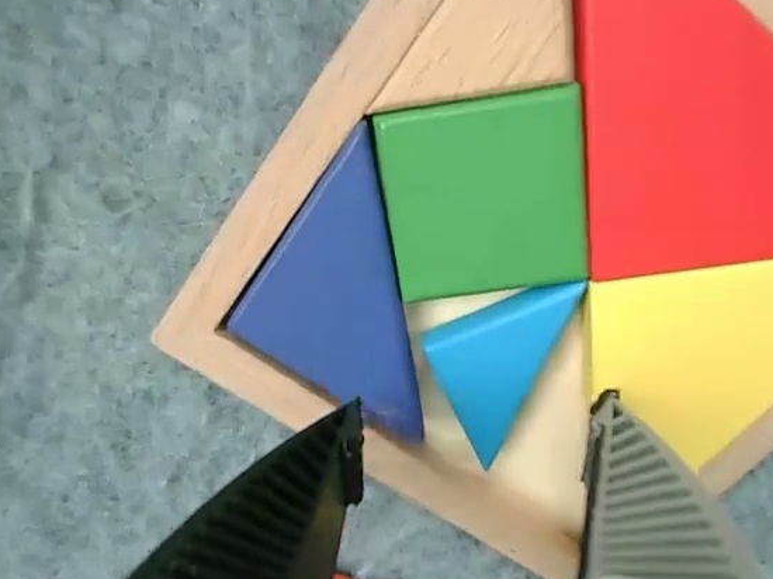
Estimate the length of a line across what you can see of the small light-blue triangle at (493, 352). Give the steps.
Actual size ~ 2.3 cm
Edge pixels: (441, 324), (538, 376)
Apparent size = sqrt((538 - 441)**2 + (376 - 324)**2) = 110 px
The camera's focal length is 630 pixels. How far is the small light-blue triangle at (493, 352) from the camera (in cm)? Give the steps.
Depth = focal length * actual size / apparent size = 630 * 2.3 / 110 = 13.2 cm
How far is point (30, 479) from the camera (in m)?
0.15
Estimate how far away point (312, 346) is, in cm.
12.8
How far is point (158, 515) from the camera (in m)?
0.16
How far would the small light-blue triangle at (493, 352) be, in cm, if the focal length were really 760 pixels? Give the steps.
Depth = focal length * actual size / apparent size = 760 * 2.3 / 110 = 15.9 cm
